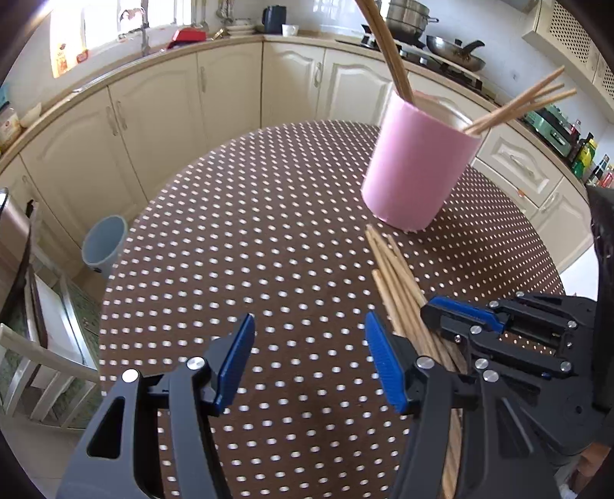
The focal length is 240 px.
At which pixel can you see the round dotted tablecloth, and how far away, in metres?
[249, 230], 0.208 metres

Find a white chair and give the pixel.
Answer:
(33, 344)

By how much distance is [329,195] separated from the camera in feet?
0.80

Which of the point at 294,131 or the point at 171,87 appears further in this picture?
the point at 171,87

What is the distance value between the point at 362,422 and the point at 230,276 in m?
0.15

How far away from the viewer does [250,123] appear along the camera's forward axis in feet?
4.18

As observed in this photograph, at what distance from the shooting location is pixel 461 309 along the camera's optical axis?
0.13 m

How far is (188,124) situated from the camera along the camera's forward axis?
36.53 inches

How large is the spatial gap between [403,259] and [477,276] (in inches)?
3.83

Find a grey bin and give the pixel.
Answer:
[101, 246]

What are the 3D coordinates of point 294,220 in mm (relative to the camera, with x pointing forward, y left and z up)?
(220, 14, 35)

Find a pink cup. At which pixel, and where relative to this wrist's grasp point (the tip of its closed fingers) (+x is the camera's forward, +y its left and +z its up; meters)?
(418, 168), offset (0.031, -0.086, 0.104)

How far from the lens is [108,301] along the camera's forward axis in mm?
150

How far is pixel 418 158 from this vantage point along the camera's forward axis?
155 mm

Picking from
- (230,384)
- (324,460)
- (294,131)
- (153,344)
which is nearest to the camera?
(230,384)

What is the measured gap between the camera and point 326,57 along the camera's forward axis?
0.81 m

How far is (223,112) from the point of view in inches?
41.57

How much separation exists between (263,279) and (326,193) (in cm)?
11.7

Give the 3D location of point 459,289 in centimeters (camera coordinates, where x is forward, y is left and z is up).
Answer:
(19.7, -14.8, -3.2)

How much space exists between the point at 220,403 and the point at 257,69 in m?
1.48

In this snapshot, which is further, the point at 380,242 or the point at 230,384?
the point at 380,242
